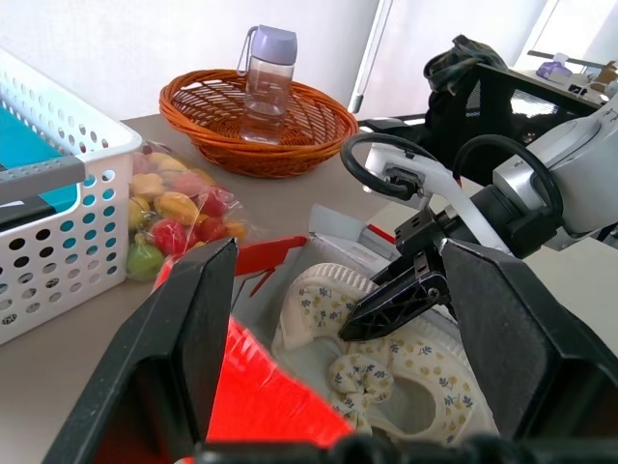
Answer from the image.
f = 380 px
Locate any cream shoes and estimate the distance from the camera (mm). <415, 371>, 225 mm
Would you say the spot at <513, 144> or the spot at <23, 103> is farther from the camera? the spot at <23, 103>
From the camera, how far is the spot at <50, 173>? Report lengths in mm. 202 mm
